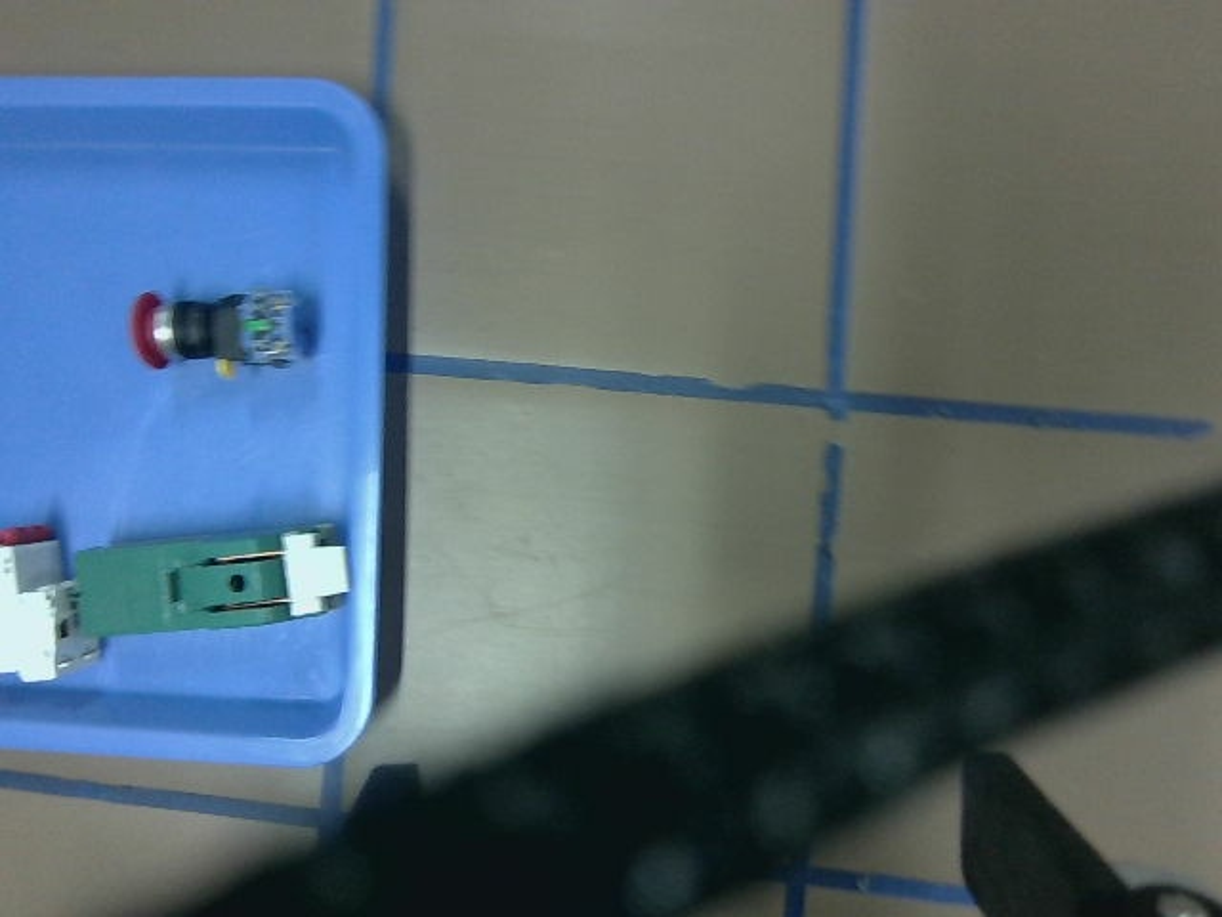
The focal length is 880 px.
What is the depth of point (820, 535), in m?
0.444
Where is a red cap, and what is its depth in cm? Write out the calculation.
Position in the image: (146, 304)
Edge pixels: (143, 293), (150, 365)
Size in pixels = √((150 − 143)² + (365 − 293)²) = 72 px
Physical size ≈ 3.5 cm
Distance = focal length × physical size / size in pixels = 880 × 3.5 / 72 = 42.8 cm
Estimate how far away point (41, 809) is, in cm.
46.1
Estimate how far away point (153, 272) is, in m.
0.458
